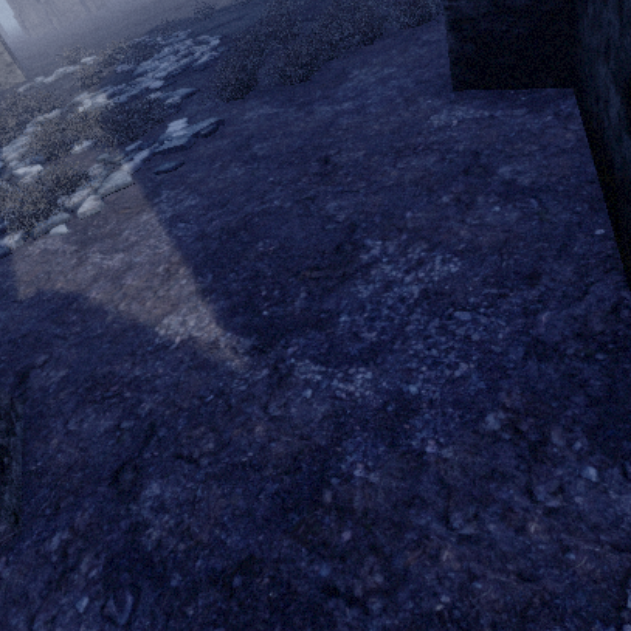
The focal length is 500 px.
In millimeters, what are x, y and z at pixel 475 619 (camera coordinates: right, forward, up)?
(548, 1559, -1045)

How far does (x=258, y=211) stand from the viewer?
480 cm

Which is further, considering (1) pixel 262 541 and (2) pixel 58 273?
(2) pixel 58 273

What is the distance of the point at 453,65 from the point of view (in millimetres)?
5367

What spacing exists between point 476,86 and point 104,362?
448 cm

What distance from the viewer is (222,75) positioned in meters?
8.22

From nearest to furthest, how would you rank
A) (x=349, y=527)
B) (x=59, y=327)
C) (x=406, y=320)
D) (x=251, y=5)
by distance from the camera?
(x=349, y=527) < (x=406, y=320) < (x=59, y=327) < (x=251, y=5)

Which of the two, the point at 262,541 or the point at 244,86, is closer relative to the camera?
the point at 262,541

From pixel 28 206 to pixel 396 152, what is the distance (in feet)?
15.3

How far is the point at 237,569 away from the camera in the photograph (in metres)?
2.02

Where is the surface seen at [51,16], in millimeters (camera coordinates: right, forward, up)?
(-25365, 54292, 28677)

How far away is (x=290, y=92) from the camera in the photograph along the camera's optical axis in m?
7.68

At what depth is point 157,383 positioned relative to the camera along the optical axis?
3.25 metres

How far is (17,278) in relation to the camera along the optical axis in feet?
18.1

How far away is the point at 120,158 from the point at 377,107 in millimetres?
3900

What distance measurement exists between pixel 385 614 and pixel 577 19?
178 inches

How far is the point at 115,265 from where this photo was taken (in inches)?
194

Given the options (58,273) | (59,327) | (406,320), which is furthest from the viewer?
(58,273)

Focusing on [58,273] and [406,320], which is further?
[58,273]

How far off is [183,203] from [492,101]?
10.9ft

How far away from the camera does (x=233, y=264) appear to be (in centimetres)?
416

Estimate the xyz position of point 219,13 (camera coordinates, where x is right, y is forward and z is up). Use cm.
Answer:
(-322, 1884, 1033)

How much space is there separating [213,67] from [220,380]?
9.97 metres
